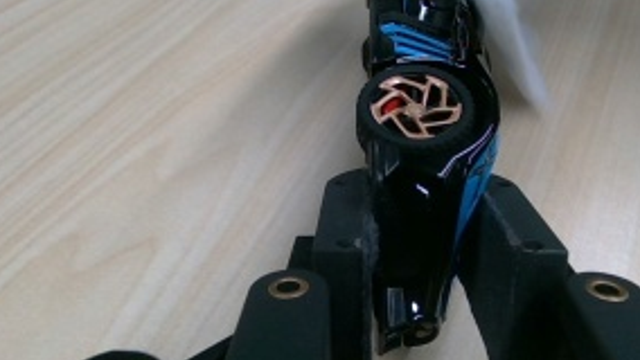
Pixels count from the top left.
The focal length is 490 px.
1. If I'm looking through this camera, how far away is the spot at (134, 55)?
20.3 centimetres.
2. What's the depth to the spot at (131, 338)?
13.4 centimetres.
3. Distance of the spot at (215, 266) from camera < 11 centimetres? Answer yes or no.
No.
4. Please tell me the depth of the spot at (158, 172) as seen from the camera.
16.7 centimetres.
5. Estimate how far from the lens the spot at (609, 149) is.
16.3 centimetres.
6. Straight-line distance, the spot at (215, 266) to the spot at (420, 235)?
8.3 centimetres.
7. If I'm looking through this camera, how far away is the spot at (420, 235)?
7.7 centimetres.
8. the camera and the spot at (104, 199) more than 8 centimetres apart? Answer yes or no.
Yes.
